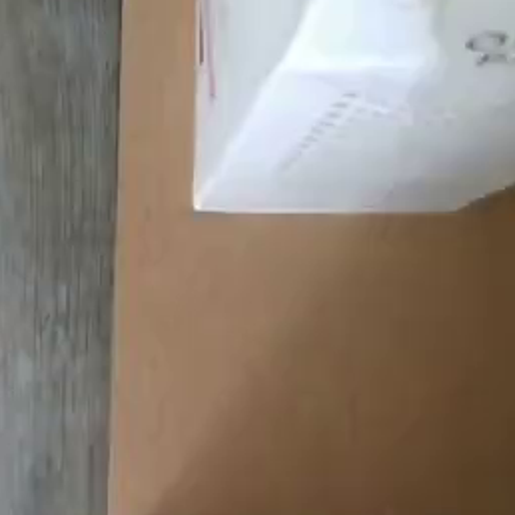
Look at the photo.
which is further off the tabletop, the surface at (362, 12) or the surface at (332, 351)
surface at (362, 12)
